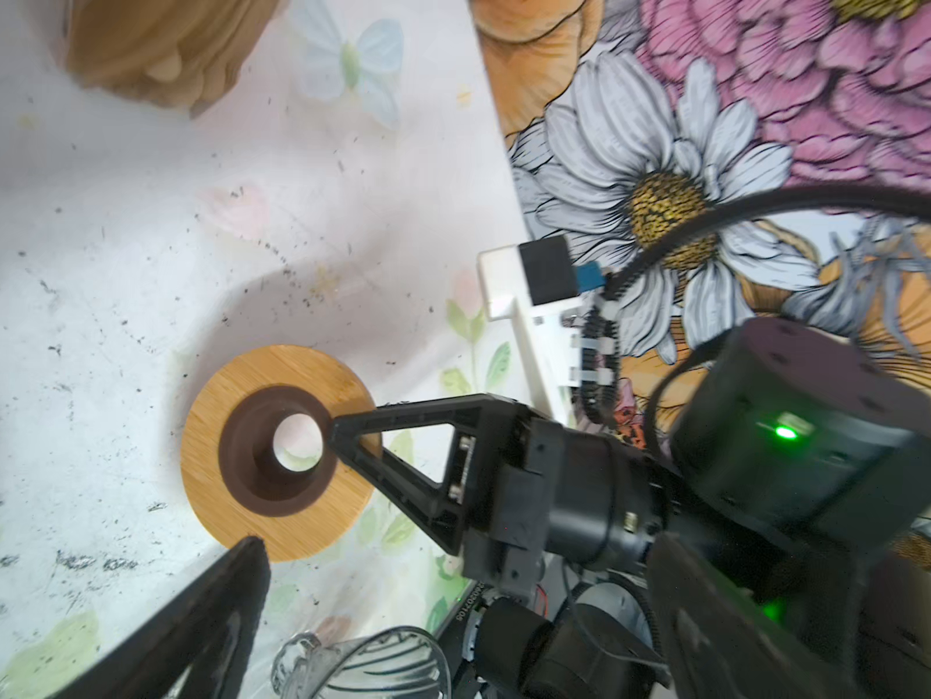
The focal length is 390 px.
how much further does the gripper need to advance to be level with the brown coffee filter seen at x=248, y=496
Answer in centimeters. Something like 8.1 centimeters.
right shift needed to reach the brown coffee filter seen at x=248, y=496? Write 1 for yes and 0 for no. 0
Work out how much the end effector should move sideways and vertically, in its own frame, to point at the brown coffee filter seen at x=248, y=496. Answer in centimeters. Go 10.4 centimeters left and 6.6 centimeters down.
